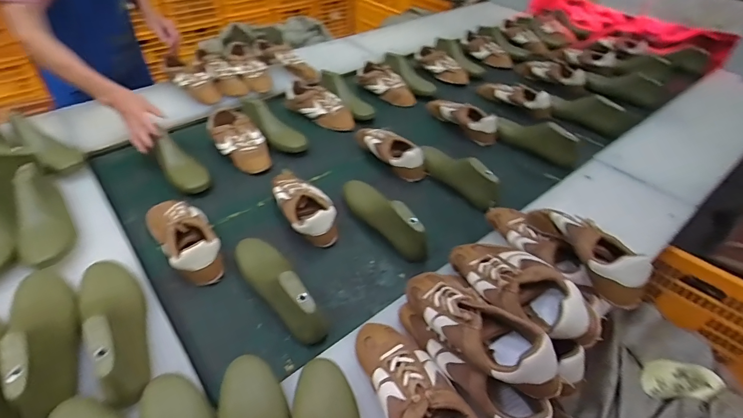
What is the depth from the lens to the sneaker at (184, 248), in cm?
78.3
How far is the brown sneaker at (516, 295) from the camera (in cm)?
60.6
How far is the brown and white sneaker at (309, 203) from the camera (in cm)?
87.4
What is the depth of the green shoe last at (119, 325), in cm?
58.9
